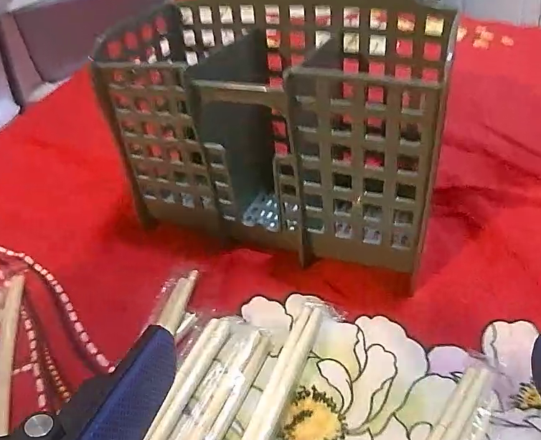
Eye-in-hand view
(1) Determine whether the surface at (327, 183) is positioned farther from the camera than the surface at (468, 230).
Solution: no
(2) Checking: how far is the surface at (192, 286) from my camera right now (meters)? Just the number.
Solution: 0.219
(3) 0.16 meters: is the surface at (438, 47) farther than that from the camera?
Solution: yes
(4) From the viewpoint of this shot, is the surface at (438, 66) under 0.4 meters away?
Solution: yes
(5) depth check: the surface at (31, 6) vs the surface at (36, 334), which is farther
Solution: surface at (31, 6)
